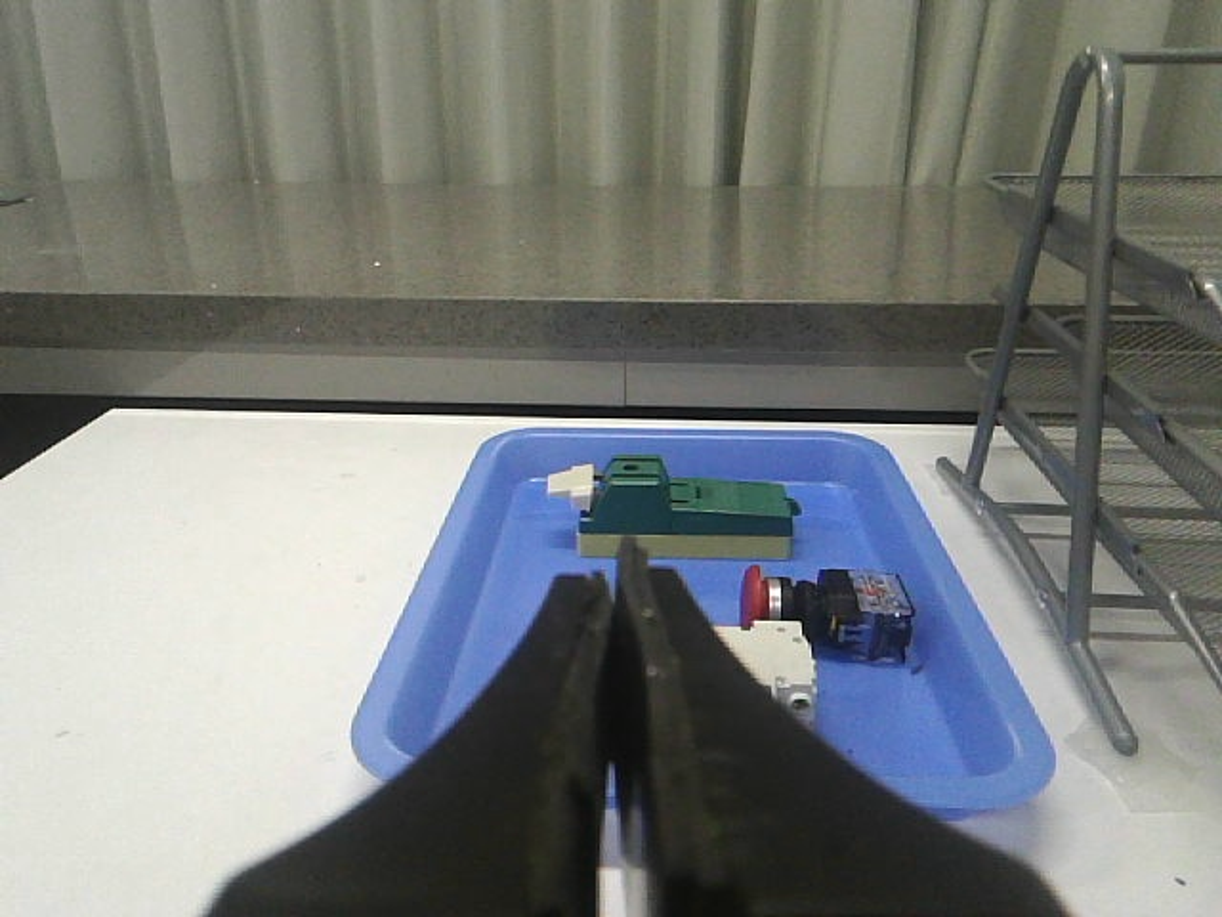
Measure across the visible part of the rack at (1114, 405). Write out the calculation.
True size: about 27.4 cm
Edges: (1079, 56), (1079, 675)
Size in the image = 675 - 56 = 619 px
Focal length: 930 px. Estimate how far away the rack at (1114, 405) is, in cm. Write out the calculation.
Depth = focal length * true size / size in the image = 930 * 27.4 / 619 = 41.2 cm
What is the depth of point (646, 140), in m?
1.194
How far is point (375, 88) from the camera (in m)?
1.171
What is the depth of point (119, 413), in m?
0.742
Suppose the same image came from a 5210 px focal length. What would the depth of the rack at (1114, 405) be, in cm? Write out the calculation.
Depth = focal length * true size / size in the image = 5210 * 27.4 / 619 = 230.6 cm
